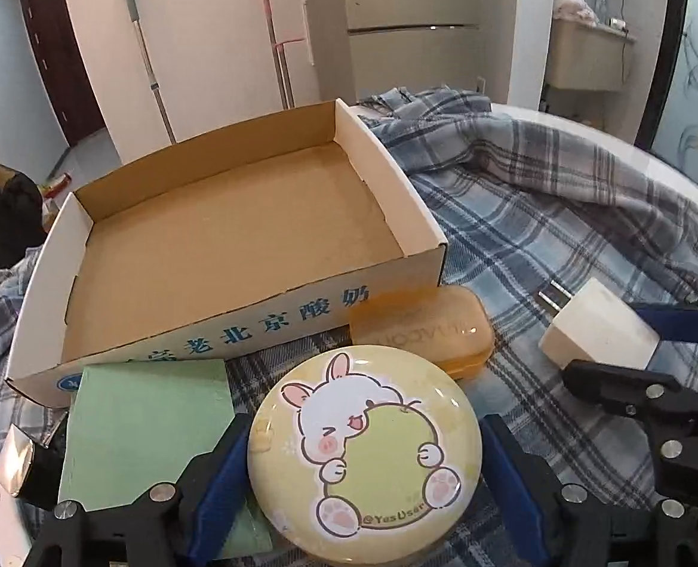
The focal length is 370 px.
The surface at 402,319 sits 6.2 inches from the camera.
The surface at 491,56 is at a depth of 53.1 inches.
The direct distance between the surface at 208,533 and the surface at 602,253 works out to 9.9 inches.
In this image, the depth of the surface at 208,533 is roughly 2.5 inches.
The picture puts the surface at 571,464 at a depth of 4.7 inches.
